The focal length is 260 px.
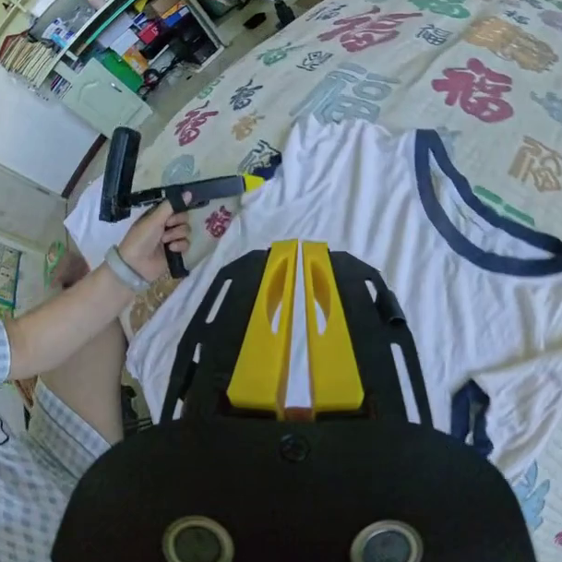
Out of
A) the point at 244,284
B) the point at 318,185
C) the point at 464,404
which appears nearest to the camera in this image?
the point at 244,284

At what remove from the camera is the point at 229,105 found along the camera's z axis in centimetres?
42.5

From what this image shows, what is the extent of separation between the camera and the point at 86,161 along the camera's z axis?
1.896 meters

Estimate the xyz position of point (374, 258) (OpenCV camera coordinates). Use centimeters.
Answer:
(9.4, -2.2, 25.2)

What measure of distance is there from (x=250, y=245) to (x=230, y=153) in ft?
0.573

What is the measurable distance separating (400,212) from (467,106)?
0.185 metres

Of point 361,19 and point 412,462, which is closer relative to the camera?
point 412,462

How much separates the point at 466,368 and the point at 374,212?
0.599 feet

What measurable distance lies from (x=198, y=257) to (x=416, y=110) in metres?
0.359

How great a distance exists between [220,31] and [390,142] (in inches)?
76.89

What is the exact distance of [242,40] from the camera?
1.293 m

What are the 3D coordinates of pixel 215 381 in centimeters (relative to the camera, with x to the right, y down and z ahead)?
(-1.8, 2.7, 6.7)

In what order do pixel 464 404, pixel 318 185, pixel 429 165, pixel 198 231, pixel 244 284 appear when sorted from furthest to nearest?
pixel 198 231 → pixel 318 185 → pixel 429 165 → pixel 464 404 → pixel 244 284

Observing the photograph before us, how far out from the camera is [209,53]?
4.346 feet

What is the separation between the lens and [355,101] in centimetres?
30.1

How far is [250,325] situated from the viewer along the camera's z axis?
81 millimetres

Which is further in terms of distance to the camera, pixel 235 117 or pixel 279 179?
pixel 235 117

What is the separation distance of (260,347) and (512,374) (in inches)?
9.52

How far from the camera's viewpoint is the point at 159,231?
0.926 feet

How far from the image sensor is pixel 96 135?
1790mm

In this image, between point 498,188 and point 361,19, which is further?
point 361,19

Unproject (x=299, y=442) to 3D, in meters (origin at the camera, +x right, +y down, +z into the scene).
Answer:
(0.003, 0.035, 0.050)

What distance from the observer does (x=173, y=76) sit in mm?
1583
